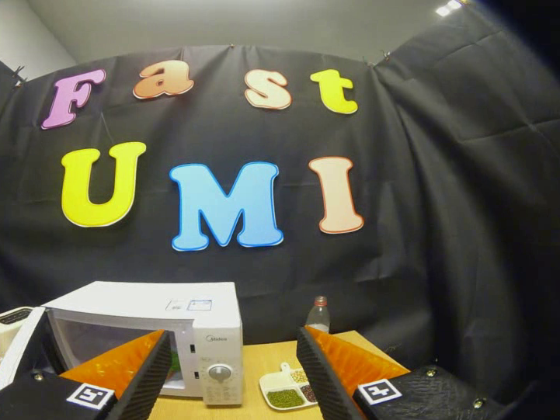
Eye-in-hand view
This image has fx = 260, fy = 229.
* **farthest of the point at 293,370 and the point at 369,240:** The point at 369,240.
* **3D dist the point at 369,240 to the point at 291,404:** 64.0 centimeters.
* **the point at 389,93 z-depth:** 95.3 centimeters.
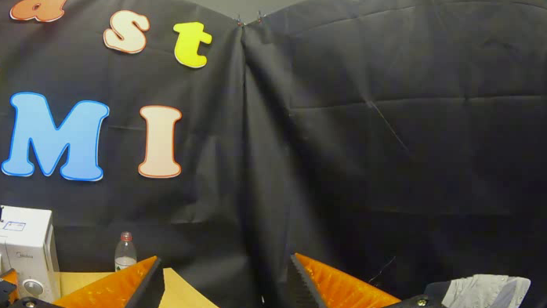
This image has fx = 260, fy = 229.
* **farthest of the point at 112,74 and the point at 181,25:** The point at 181,25.
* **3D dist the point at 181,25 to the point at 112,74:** 43.7 centimeters.
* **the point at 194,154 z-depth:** 92.8 centimeters.
